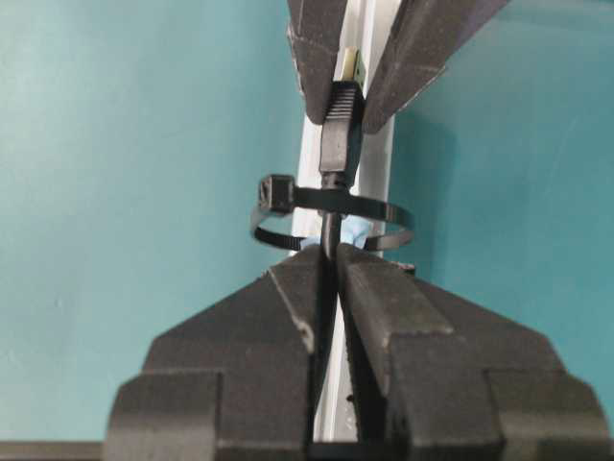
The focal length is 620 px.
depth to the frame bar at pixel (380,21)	217mm
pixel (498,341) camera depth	80mm
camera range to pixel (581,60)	237mm
